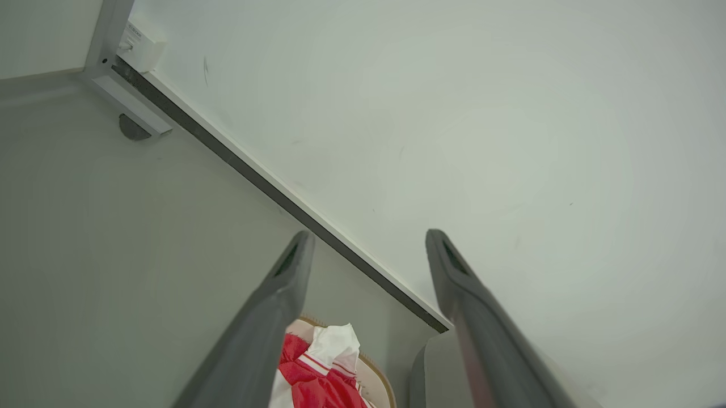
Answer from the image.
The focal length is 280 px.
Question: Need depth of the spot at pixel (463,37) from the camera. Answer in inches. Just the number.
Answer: 22

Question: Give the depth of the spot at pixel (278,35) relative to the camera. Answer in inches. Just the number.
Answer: 23

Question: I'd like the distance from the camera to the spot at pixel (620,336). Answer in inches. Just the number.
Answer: 37

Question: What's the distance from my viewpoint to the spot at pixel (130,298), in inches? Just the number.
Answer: 17

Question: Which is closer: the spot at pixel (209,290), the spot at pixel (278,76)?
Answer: spot at pixel (209,290)

